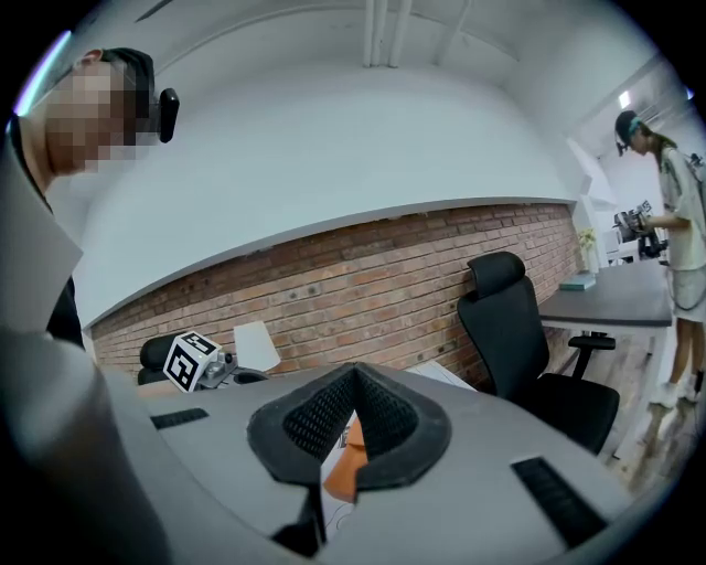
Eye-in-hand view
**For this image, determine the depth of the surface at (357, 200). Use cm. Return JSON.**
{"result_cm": 61.2}

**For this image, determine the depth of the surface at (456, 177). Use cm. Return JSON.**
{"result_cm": 65.1}

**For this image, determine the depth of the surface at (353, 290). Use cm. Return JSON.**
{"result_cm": 71.5}

